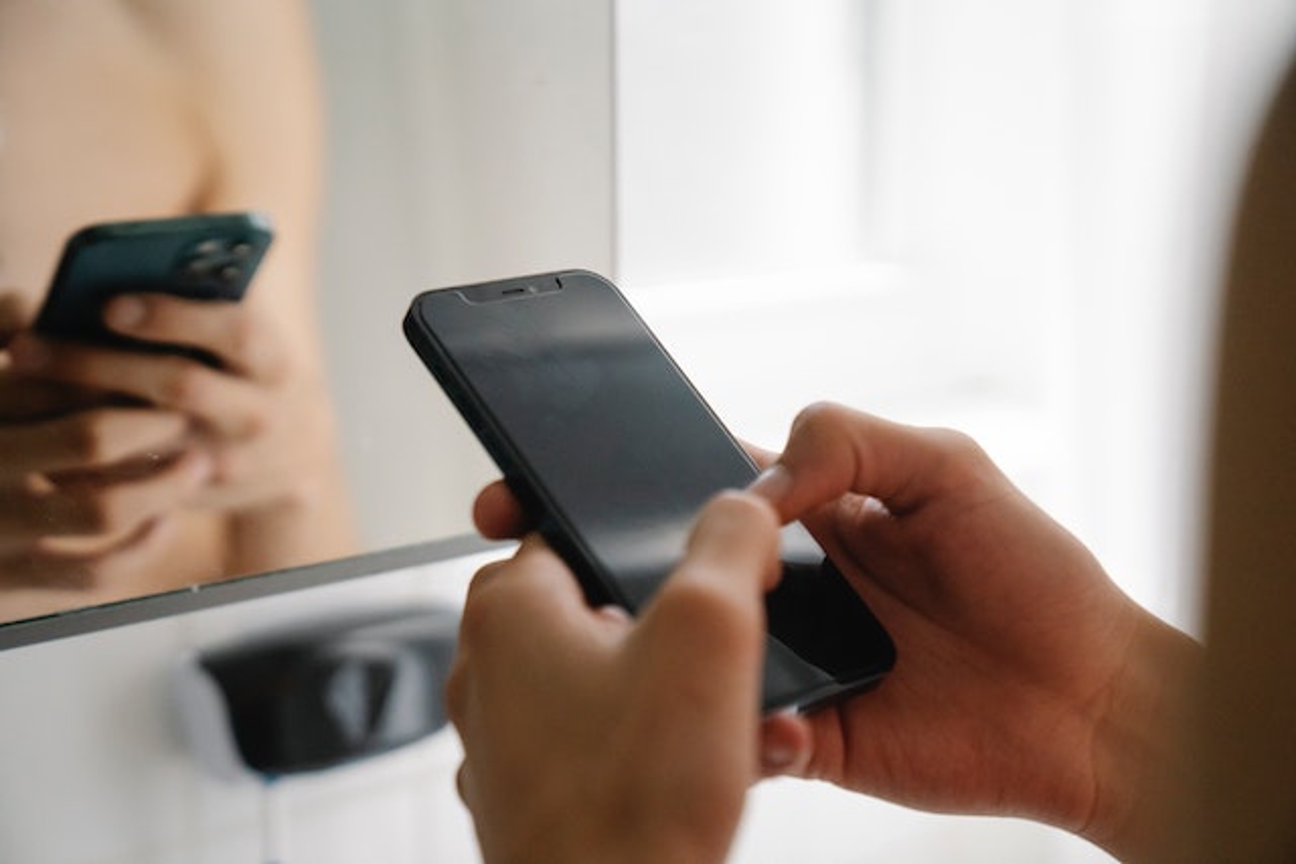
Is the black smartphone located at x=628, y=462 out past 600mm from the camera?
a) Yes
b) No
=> b)
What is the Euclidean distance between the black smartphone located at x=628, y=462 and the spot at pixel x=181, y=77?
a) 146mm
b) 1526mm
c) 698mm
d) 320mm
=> a)
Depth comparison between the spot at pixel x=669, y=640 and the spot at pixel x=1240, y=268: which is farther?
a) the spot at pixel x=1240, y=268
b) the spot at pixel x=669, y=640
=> b)
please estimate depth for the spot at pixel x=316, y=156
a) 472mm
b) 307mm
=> a)
